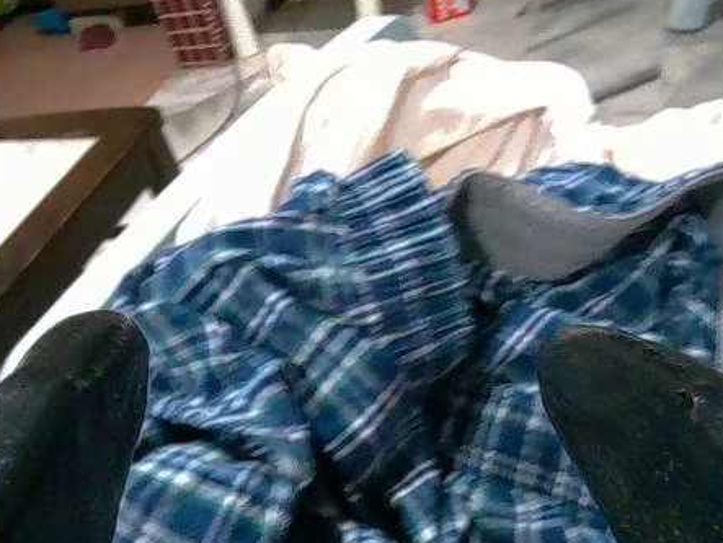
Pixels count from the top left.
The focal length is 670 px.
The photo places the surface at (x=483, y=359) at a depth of 22.7cm.
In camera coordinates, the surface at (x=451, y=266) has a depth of 21.1cm.
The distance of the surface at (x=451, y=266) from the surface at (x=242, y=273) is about 6.5cm.
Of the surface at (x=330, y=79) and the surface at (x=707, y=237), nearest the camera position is the surface at (x=707, y=237).
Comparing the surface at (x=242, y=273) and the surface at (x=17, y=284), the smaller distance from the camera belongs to the surface at (x=242, y=273).
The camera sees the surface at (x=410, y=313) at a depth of 20.5cm.
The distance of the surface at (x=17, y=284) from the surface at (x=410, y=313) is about 65.3cm.
